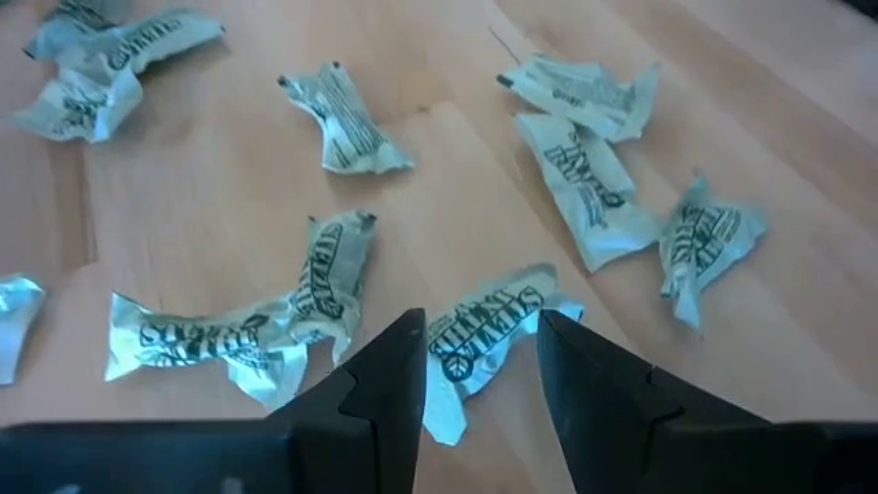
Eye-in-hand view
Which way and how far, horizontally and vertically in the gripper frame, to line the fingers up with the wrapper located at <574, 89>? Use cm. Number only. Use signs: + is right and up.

+3.8, +5.5

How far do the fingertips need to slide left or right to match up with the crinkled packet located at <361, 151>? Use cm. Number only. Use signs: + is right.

-3.8

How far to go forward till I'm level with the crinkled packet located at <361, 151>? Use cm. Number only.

5.5

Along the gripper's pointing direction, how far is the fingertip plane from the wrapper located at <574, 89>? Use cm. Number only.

7.8

